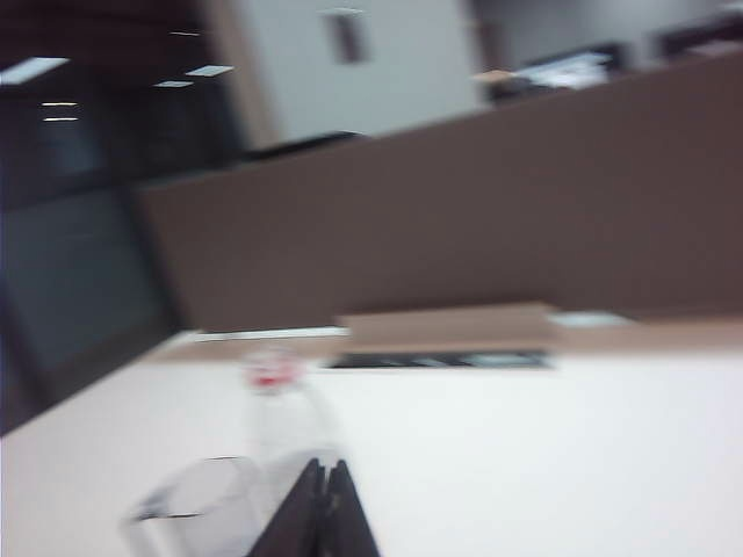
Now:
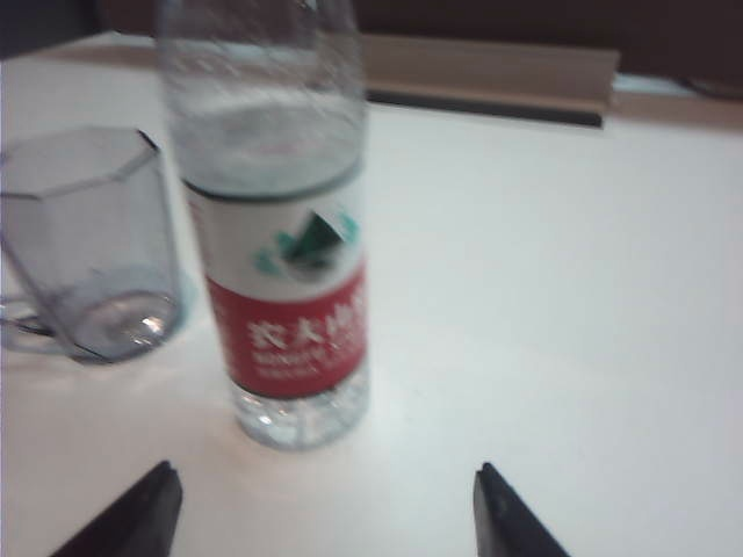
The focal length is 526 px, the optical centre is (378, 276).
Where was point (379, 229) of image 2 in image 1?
[392, 481]
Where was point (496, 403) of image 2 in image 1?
out of view
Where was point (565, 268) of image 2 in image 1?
[516, 496]
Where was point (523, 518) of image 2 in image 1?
on the gripper
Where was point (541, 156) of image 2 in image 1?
[507, 399]
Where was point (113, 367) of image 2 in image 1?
out of view
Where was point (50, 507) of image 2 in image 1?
out of view
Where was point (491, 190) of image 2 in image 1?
[470, 436]
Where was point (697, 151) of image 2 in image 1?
[619, 377]
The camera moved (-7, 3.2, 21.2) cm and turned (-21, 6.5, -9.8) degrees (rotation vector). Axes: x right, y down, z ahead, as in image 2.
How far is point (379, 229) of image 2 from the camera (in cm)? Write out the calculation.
In image 1: (392, 481)
Lens distortion: small
Corrected for the turn = (392, 481) rotated by (21, -6.5, 9.8) degrees = (316, 274)
Parallax in x = 316 - 379 = -63 px
Pixels from centre = 316 - 378 = -62 px
Depth = (focal length * move right - pixels from centre * move ahead) / parallax = (526 * (-7) - (-62) * 21.2) / (-63) = (-3682 - (-1314.4)) / (-63) = -2367.6 / (-63) = 37.6 cm
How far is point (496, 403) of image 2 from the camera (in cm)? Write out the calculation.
In image 1: out of view, so can't triangulate
Depth by eye ≈ 24.6 cm
